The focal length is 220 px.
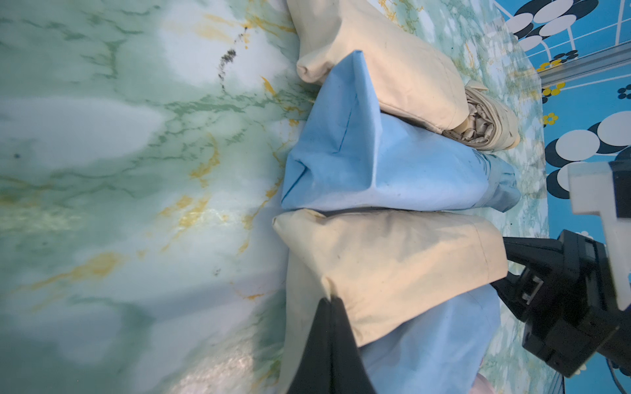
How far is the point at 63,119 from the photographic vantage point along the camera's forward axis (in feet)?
0.24

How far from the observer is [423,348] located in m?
0.12

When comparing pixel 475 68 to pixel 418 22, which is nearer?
pixel 418 22

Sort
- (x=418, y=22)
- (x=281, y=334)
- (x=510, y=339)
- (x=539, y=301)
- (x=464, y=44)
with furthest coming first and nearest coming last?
(x=510, y=339) > (x=464, y=44) > (x=418, y=22) > (x=539, y=301) > (x=281, y=334)

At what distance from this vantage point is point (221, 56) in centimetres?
10.5

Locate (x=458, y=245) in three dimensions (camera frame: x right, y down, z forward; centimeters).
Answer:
(8.1, 3.4, 13.5)

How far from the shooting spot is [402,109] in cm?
13.3

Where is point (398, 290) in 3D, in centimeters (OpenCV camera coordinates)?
(3.5, 4.7, 10.6)

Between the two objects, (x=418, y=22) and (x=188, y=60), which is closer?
(x=188, y=60)

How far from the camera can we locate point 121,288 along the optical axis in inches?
3.17

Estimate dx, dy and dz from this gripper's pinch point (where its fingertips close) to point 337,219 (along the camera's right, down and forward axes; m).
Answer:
(0.006, -0.036, 0.008)

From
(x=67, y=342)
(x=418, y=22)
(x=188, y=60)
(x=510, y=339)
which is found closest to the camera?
(x=67, y=342)

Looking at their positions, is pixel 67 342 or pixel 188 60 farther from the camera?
pixel 188 60

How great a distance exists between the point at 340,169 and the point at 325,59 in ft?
0.16

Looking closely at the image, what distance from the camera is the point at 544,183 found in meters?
0.57

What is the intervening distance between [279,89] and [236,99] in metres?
0.03

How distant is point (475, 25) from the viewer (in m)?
0.32

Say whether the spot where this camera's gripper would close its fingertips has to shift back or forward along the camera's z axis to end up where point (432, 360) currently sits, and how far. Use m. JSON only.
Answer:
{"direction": "forward", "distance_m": 0.028}

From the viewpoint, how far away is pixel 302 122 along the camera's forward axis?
131mm

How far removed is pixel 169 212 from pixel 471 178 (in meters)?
0.18

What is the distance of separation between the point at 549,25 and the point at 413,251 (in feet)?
2.19

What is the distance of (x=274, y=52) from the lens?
122 millimetres

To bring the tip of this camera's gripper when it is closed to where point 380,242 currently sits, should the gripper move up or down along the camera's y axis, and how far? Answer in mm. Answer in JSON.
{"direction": "up", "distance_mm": 25}

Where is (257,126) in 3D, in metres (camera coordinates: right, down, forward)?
(-0.035, -0.029, 0.114)

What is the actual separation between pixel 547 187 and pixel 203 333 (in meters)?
0.87

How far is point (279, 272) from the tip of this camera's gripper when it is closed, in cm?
3.4

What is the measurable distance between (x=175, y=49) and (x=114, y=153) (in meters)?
0.05
